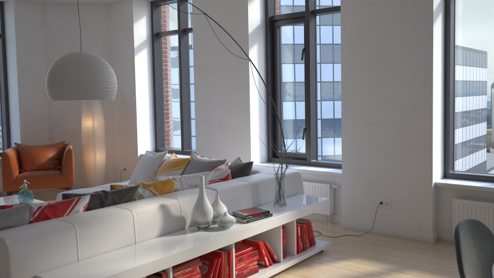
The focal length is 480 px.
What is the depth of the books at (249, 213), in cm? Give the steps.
Opposite edges: (233, 215), (269, 210)
True size ≈ 29.2 cm
Size in the image = √((269 − 233)² + (215 − 210)²) = 36 px
Depth = focal length × true size ÷ size in the image = 480 × 29.2 ÷ 36 = 389.3 cm
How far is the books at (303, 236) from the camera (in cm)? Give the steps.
Opposite edges: (296, 220), (303, 250)
True size ≈ 28.3 cm
Size in the image = √((303 − 296)² + (250 − 220)²) = 31 px
Depth = focal length × true size ÷ size in the image = 480 × 28.3 ÷ 31 = 438.2 cm
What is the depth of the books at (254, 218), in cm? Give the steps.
Opposite edges: (236, 219), (272, 215)
True size ≈ 29.5 cm
Size in the image = √((272 − 236)² + (219 − 215)²) = 36 px
Depth = focal length × true size ÷ size in the image = 480 × 29.5 ÷ 36 = 393.3 cm
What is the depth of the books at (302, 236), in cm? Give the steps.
Opposite edges: (301, 223), (303, 251)
True size ≈ 25.0 cm
Size in the image = √((303 − 301)² + (251 − 223)²) = 28 px
Depth = focal length × true size ÷ size in the image = 480 × 25.0 ÷ 28 = 428.6 cm
